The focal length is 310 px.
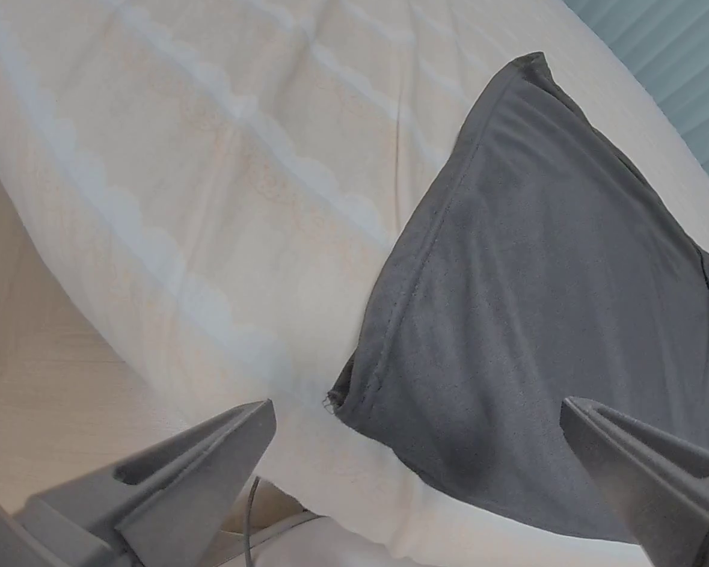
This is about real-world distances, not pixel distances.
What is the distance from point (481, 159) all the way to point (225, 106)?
0.154 metres

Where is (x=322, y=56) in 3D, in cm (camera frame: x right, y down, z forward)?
(-2.6, -14.0, 16.7)

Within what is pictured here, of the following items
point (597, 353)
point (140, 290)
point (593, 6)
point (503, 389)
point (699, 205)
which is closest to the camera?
point (140, 290)

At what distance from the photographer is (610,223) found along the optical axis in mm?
214

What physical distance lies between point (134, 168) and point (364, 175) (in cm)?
10.6

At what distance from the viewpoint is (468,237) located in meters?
0.157

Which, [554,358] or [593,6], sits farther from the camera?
[593,6]

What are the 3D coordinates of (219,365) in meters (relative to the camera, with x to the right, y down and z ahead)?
(-0.051, 0.031, 0.114)

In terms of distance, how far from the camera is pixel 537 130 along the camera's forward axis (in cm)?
21.9

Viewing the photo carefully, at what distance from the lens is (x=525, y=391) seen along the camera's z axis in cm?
13.8

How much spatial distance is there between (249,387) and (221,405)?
1.3cm

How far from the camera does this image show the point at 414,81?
0.608ft

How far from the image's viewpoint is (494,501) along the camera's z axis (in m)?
0.119

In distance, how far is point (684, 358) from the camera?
0.202 metres

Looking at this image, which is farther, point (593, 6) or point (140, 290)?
point (593, 6)

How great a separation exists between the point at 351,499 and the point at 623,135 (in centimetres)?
56.1

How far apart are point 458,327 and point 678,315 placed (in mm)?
298

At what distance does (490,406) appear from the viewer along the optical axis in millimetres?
131

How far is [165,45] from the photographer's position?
135mm

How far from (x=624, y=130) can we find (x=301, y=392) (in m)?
0.576

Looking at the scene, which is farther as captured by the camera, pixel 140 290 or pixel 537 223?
pixel 537 223

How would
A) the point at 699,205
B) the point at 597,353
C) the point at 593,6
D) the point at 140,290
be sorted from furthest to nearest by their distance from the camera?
the point at 593,6 → the point at 699,205 → the point at 597,353 → the point at 140,290

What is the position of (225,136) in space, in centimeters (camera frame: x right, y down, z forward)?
(-6.2, -6.6, 13.3)
